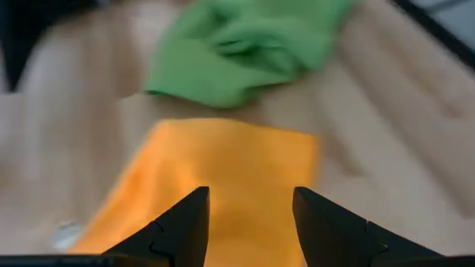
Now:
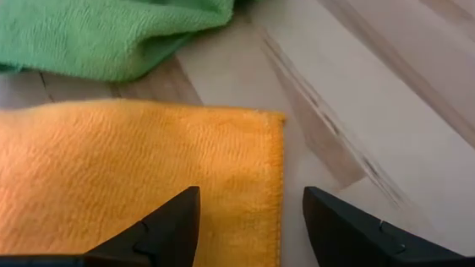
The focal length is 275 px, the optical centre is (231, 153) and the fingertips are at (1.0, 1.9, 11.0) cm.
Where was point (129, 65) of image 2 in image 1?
[234, 100]
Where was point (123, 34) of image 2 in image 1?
[232, 83]
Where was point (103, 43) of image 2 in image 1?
[220, 87]
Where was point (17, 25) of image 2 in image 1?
[173, 73]
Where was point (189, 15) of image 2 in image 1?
[269, 75]
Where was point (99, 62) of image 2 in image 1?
[217, 97]
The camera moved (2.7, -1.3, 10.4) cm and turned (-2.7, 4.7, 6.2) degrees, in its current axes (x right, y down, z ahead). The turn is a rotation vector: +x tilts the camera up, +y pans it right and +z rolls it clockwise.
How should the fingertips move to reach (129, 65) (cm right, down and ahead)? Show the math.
Match in image 1: (234, 100)
Lens distortion: small
With the camera's turn undone = (234, 100) rotated by (2.7, -4.7, -6.2) degrees = (205, 87)
Disparity in x = 205 - 129 = 76 px
Pixels from centre = 205 - 231 = -26 px
Depth = (focal length × move right - pixels from centre × move ahead) / disparity = (275 × 2.7 - (-26) × 10.4) / 76 = (742.5 - (-270.4)) / 76 = 1012.9 / 76 = 13.3 cm
Right of the camera = (x - centre x) × depth / focal length = (129 - 231) × 13.3 / 275 = -4.9 cm
Down from the camera = (y - centre y) × depth / focal length = (65 - 153) × 13.3 / 275 = -4.3 cm
From the fingertips = (right, down, depth) - fingertips = (-4.9, -4.3, 13.3) - (1.0, 1.9, 11.0) = (-5.9, -6.2, 2.3) cm
Is that point where the fingertips would close? no
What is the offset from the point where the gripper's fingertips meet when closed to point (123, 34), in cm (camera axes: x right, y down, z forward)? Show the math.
Match in image 1: (232, 83)
Lens distortion: small
With the camera's turn undone = (232, 83) rotated by (2.7, -4.7, -6.2) degrees = (201, 70)
Disparity in x = 201 - 123 = 78 px
Pixels from centre = 201 - 231 = -30 px
Depth = (focal length × move right - pixels from centre × move ahead) / disparity = (275 × 2.7 - (-30) × 10.4) / 78 = (742.5 - (-312)) / 78 = 1054.5 / 78 = 13.5 cm
Right of the camera = (x - centre x) × depth / focal length = (123 - 231) × 13.5 / 275 = -5.3 cm
Down from the camera = (y - centre y) × depth / focal length = (34 - 153) × 13.5 / 275 = -5.8 cm
From the fingertips = (right, down, depth) - fingertips = (-5.3, -5.8, 13.5) - (1.0, 1.9, 11.0) = (-6.3, -7.7, 2.5) cm
Is that point where the fingertips would close? no
